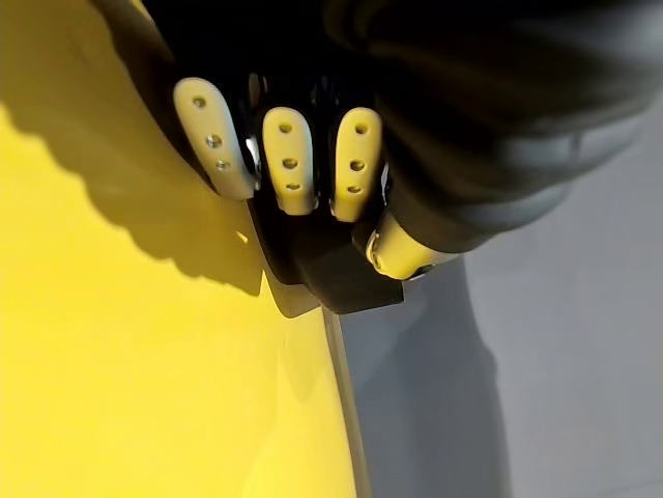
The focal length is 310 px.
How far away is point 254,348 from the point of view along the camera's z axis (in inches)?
5.41

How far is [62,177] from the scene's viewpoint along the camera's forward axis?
0.069 meters

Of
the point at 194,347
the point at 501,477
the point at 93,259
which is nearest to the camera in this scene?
the point at 93,259

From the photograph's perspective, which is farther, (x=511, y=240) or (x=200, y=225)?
(x=511, y=240)

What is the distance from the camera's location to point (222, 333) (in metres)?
0.115

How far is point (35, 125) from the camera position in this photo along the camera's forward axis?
0.065 metres

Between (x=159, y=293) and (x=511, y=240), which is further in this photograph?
(x=511, y=240)

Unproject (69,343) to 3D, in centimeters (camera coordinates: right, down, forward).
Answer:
(-5.5, 1.8, 6.3)

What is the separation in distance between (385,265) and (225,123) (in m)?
0.061

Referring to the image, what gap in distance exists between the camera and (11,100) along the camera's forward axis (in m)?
0.061

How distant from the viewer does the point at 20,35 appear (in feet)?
0.205

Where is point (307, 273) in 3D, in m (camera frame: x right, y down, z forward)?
(-0.015, 0.007, 0.145)

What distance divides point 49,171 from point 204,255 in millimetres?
51

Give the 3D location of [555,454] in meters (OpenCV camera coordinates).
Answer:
(0.439, 0.402, 0.635)

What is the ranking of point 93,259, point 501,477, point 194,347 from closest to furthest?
1. point 93,259
2. point 194,347
3. point 501,477

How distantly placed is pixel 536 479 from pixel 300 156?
2.703ft

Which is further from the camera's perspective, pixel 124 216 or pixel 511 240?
pixel 511 240

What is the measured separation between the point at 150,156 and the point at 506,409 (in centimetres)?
77.8

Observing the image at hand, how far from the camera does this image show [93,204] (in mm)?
74

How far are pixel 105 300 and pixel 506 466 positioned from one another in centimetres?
79.8

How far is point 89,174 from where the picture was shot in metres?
0.075

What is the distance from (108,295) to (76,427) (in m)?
0.028

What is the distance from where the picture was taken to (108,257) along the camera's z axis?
7.6cm
